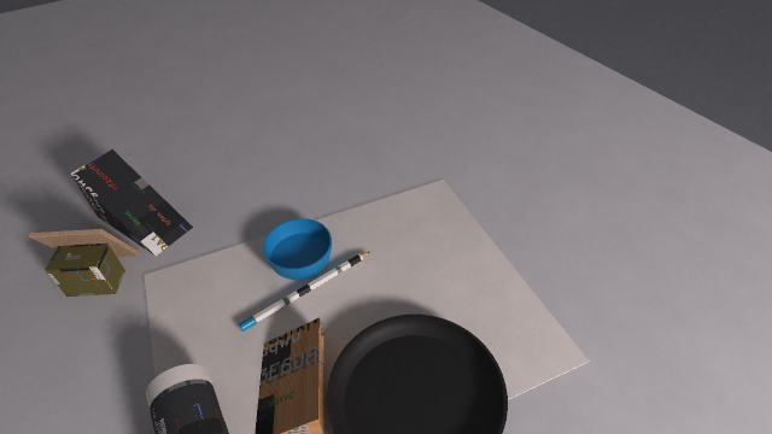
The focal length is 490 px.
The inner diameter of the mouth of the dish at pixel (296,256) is 0.07m.
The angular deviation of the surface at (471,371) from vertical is 89 deg.
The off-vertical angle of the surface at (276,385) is 58 deg.
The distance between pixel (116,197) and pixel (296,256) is 0.21m.
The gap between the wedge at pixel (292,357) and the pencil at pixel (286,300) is 0.02m.
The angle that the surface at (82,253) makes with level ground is 0 deg.
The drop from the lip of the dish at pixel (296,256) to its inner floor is 0.02m.
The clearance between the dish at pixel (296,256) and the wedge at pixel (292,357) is 0.07m.
